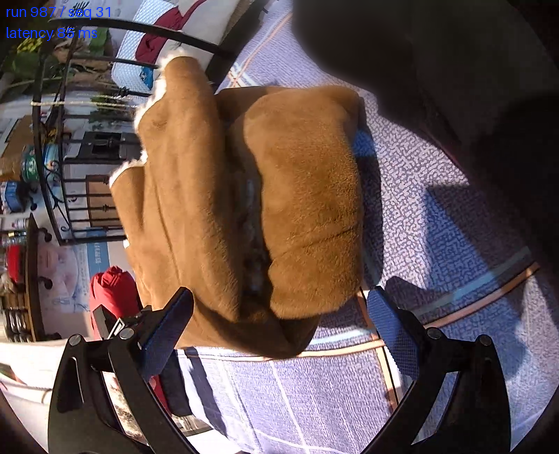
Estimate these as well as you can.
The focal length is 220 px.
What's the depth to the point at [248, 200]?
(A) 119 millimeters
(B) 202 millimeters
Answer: (A)
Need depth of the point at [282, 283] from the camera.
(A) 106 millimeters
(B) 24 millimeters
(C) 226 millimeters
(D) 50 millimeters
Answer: (A)
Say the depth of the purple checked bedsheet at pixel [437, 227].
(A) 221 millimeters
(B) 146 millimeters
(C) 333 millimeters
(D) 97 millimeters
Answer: (D)
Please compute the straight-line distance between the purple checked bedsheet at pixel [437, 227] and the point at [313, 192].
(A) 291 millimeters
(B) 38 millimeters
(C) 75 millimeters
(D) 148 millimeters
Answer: (C)
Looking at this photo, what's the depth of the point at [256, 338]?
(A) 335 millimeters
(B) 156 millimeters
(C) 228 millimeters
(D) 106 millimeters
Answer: (D)
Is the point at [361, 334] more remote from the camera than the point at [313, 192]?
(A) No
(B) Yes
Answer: (B)
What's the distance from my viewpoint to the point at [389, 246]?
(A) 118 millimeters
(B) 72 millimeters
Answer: (A)
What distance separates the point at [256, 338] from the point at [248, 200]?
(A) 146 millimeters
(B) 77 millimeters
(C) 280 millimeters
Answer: (B)
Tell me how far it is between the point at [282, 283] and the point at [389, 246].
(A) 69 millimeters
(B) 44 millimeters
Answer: (A)
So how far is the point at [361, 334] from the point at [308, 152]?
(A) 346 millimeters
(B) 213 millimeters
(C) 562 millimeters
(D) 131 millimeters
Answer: (D)
